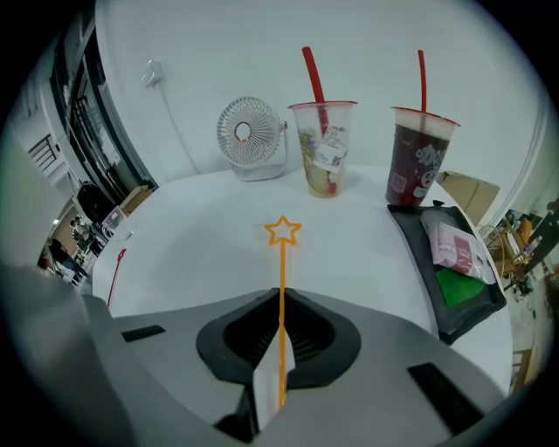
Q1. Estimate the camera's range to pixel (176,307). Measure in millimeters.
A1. 127 millimeters

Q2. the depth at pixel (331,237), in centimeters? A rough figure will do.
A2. 16 centimeters

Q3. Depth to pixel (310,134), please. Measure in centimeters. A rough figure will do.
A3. 14 centimeters

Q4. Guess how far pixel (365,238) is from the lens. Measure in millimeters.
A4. 148 millimeters

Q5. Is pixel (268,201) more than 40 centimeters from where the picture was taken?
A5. no

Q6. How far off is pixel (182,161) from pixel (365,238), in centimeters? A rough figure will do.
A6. 76 centimeters

